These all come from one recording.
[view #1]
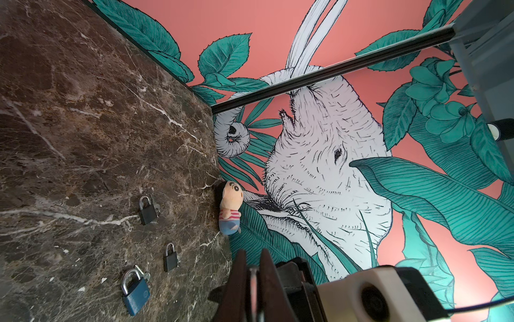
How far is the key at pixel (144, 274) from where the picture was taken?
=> 333 millimeters
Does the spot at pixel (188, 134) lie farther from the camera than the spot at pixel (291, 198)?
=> No
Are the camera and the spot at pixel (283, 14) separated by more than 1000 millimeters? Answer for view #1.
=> No
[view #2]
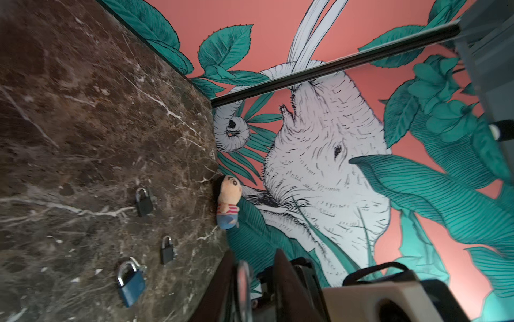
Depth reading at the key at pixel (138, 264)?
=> 329 millimeters
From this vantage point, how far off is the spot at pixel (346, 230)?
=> 660 millimeters
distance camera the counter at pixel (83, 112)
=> 288 millimeters
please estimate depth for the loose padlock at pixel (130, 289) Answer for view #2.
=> 295 millimeters
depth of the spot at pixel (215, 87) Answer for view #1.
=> 726 millimeters
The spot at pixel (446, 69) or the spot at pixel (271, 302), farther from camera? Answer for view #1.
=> The spot at pixel (446, 69)
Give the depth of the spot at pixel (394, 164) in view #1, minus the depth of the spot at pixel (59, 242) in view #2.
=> 412 millimeters
